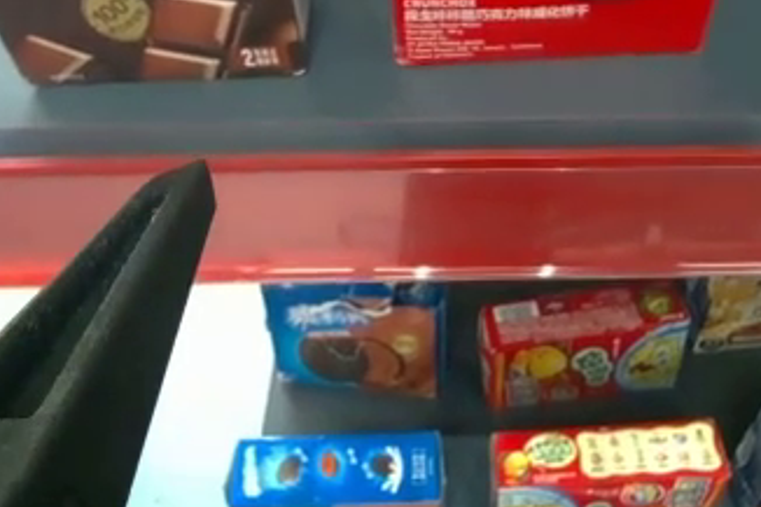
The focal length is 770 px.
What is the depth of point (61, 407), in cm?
8.1
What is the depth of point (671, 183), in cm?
21.7
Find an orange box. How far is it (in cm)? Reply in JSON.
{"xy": [612, 477], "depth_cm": 46.4}
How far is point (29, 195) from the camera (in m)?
0.220
